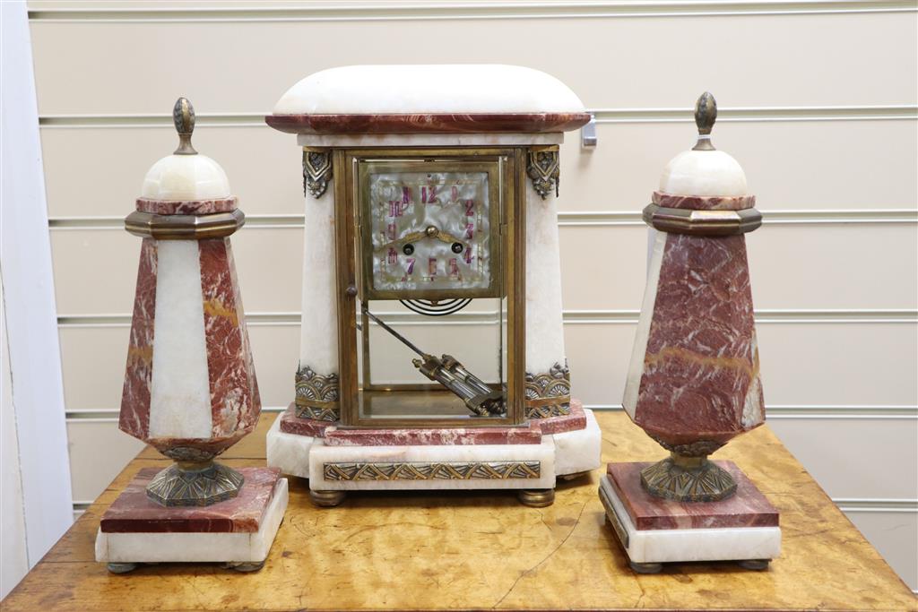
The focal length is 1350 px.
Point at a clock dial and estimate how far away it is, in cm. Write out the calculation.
Location: (429, 231)
Edges: (369, 175), (489, 288)
Apparent span = sqrt((489 - 369)^2 + (288 - 175)^2) = 165 px
True span ≈ 14.2 cm
Depth = focal length * true span / apparent span = 1350 * 14.2 / 165 = 116.2 cm
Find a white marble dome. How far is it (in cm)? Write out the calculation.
Location: (428, 91)
Edges: (279, 100), (571, 91)
Apparent span = sqrt((571 - 279)^2 + (100 - 91)^2) = 292 px
True span ≈ 24.4 cm
Depth = focal length * true span / apparent span = 1350 * 24.4 / 292 = 112.8 cm
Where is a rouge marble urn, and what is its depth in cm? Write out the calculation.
Location: (189, 374)
Edges: (182, 99), (189, 557)
Apparent span = sqrt((189 - 182)^2 + (557 - 99)^2) = 458 px
True span ≈ 36.0 cm
Depth = focal length * true span / apparent span = 1350 * 36.0 / 458 = 106.1 cm
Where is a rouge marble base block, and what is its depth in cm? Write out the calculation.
Location: (194, 525)
Edges: (96, 538), (282, 512)
Apparent span = sqrt((282 - 96)^2 + (538 - 512)^2) = 188 px
True span ≈ 14.8 cm
Depth = focal length * true span / apparent span = 1350 * 14.8 / 188 = 106.3 cm
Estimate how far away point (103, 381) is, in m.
1.450
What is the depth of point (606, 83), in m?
1.389
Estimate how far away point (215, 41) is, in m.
1.375
